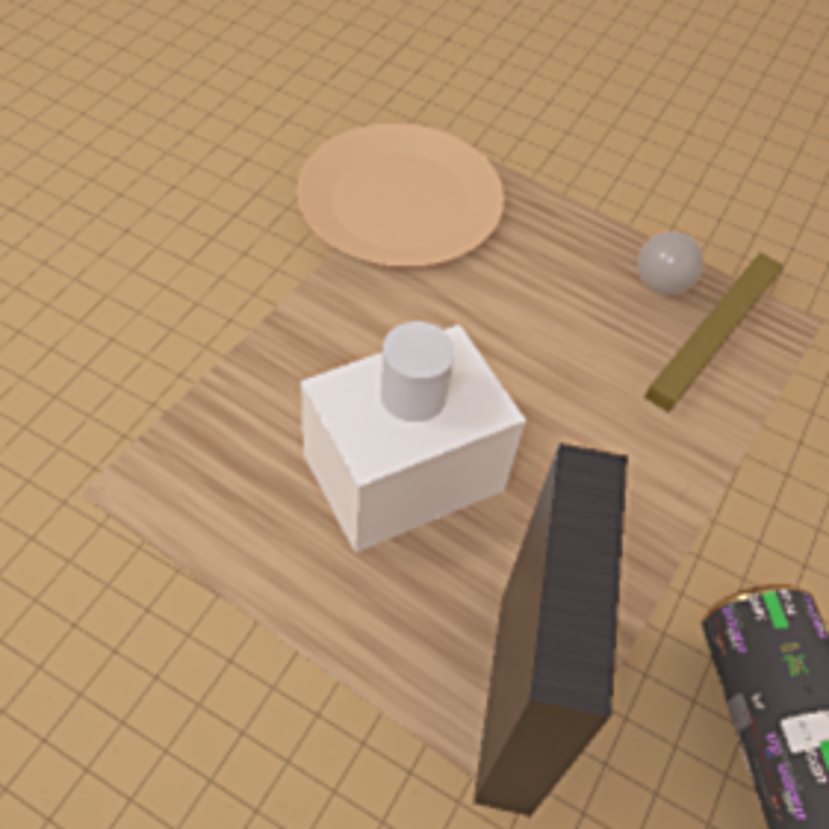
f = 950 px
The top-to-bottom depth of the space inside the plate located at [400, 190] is 0.8 centimeters.
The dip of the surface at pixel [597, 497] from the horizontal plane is 0 degrees.
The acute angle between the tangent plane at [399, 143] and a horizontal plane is 17 degrees.
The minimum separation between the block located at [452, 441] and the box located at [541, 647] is 5.5 centimeters.
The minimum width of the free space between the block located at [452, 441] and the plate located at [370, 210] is 9.7 centimeters.
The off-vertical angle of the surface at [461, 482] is 0 degrees.
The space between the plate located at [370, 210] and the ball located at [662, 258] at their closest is 9.3 centimeters.
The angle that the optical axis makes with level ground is 55 degrees.
